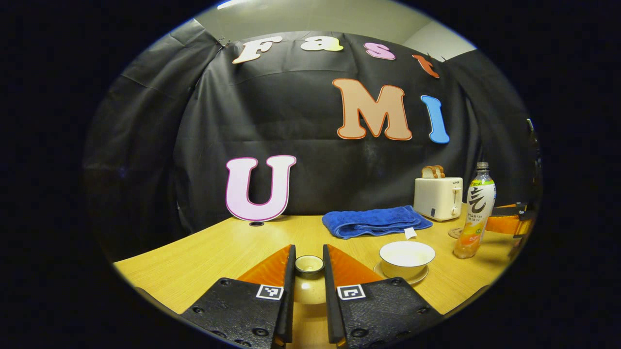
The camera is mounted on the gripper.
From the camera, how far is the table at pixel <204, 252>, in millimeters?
249 mm

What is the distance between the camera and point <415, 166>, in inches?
24.0 in

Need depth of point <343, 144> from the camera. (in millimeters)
602 mm

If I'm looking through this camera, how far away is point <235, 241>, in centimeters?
34.5 cm

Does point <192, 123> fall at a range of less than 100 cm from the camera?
yes

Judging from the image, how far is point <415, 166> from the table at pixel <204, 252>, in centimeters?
85.0 cm

